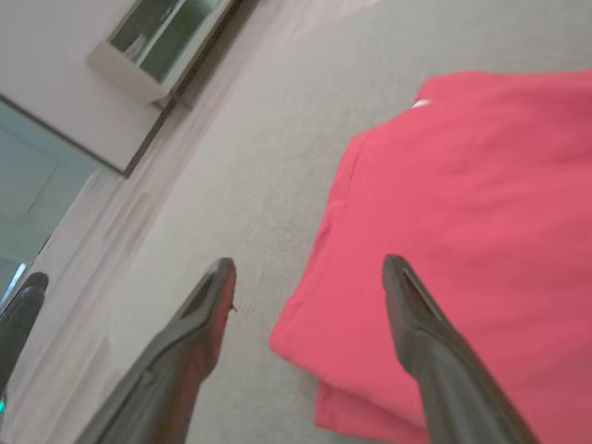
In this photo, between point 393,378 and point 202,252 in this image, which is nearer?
point 393,378

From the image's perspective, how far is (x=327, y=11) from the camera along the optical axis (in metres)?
1.442

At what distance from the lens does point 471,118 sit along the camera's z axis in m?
0.170

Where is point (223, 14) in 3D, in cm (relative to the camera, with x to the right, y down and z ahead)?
(-39.9, -114.8, 205.8)

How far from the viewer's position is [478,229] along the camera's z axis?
0.145 metres

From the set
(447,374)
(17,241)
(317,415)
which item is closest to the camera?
(447,374)

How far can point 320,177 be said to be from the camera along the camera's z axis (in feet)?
0.903

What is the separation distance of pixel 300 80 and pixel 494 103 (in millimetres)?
264

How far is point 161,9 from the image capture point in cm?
191.0

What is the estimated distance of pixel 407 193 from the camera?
0.589 ft

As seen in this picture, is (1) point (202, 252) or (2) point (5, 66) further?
(2) point (5, 66)

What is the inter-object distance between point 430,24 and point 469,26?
4.3 cm

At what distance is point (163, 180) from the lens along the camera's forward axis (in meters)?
1.761

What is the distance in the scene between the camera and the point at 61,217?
8.691 ft

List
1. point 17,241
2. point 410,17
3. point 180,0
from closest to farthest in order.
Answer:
1. point 410,17
2. point 180,0
3. point 17,241

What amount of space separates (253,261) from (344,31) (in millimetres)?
267

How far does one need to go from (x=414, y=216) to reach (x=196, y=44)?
2.123 meters

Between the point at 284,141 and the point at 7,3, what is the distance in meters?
2.099

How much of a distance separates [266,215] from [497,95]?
0.187 metres

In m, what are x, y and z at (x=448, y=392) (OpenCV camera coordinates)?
(0.027, 0.031, 0.063)

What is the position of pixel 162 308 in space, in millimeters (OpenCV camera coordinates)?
(-135, 87, 365)

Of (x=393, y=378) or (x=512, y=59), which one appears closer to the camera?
(x=393, y=378)

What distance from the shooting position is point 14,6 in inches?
66.83
